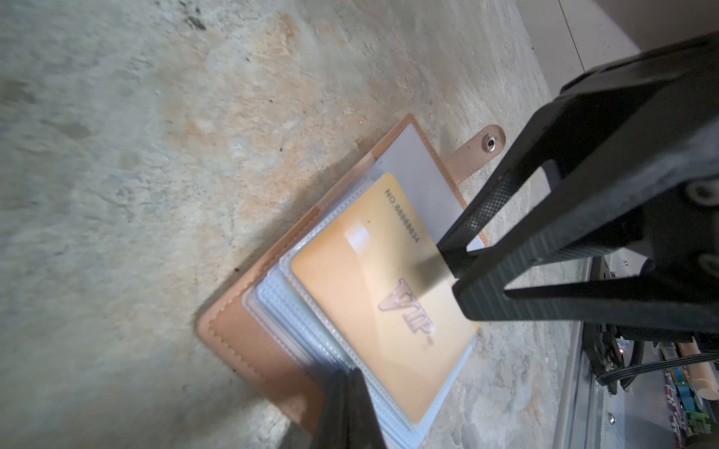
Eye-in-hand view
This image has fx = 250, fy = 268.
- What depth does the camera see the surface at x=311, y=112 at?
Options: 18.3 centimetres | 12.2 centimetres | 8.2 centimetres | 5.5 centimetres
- 12.2 centimetres
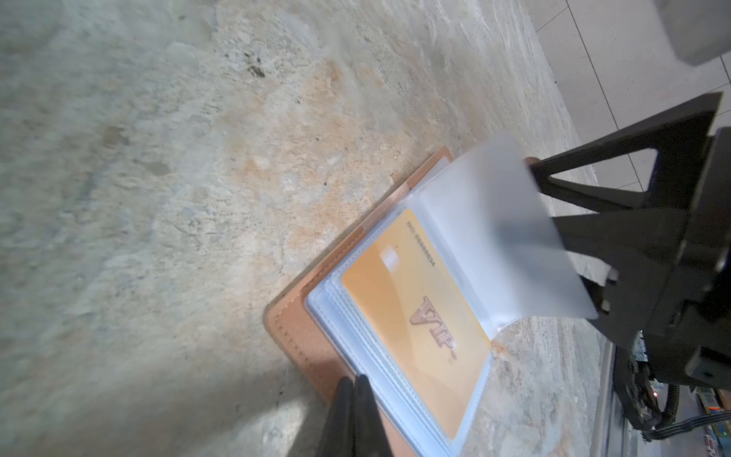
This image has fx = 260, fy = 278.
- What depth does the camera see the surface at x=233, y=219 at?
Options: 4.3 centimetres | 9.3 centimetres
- 9.3 centimetres
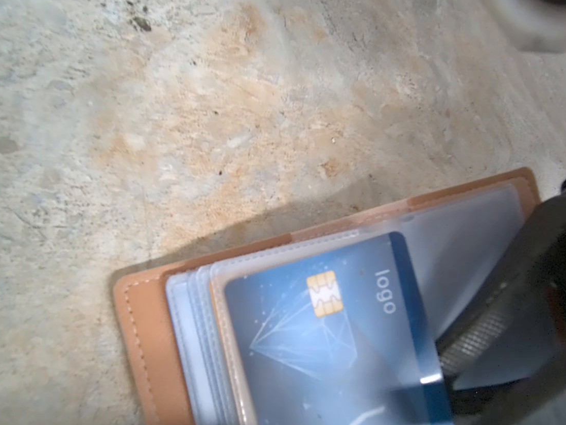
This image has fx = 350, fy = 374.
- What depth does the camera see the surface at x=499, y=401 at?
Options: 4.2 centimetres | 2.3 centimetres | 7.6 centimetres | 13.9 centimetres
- 7.6 centimetres
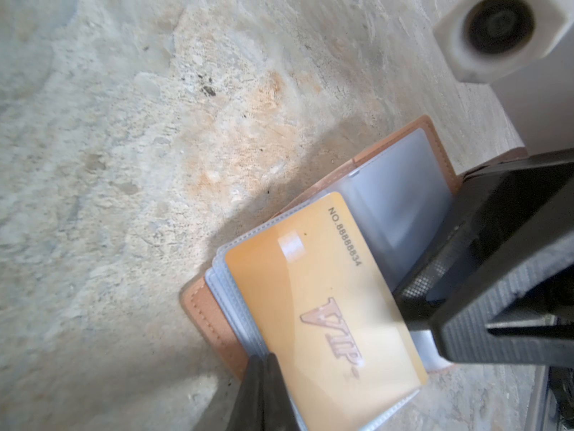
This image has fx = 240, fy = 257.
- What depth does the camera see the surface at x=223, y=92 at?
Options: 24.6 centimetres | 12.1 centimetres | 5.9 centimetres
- 12.1 centimetres
